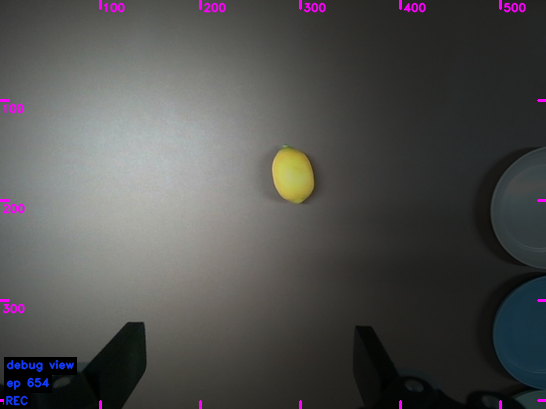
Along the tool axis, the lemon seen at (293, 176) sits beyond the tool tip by 37.5 centimetres.
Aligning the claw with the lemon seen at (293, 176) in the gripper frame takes 4.0 centimetres to the right and 7.9 centimetres up.
